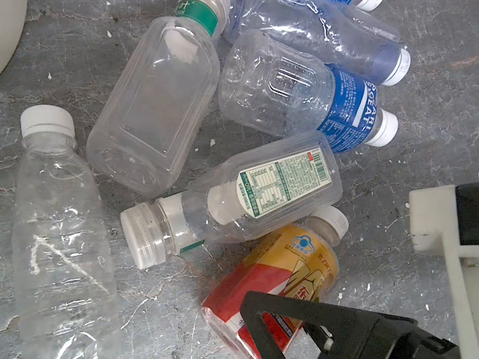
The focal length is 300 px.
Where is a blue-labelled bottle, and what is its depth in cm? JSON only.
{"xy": [286, 94], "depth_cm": 22.2}
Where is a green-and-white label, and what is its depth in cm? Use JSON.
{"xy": [272, 183], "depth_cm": 20.5}
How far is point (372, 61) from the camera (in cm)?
26.6
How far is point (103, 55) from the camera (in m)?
0.237
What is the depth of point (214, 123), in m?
0.262
